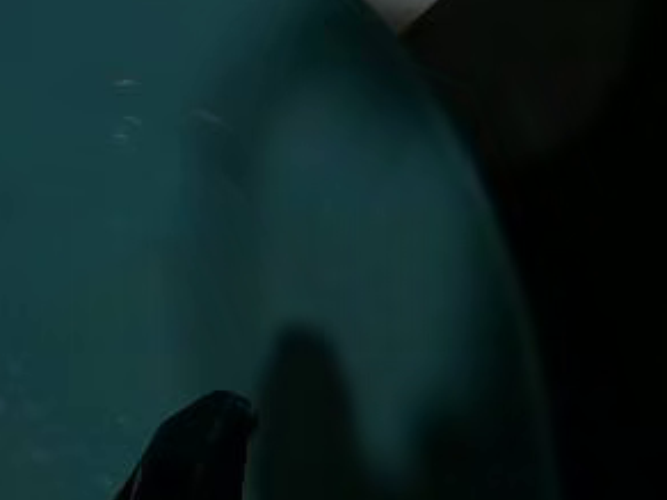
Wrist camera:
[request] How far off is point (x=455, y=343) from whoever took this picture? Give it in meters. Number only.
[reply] 0.09
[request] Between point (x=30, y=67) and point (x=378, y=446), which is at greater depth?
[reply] point (x=30, y=67)
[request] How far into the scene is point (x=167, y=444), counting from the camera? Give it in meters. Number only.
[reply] 0.10
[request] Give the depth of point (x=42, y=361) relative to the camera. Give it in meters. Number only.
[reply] 0.16
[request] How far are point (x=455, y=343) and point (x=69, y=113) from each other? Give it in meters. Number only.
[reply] 0.09
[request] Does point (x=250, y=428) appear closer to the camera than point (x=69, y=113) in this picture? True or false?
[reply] true
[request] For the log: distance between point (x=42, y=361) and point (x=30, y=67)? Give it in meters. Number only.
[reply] 0.05
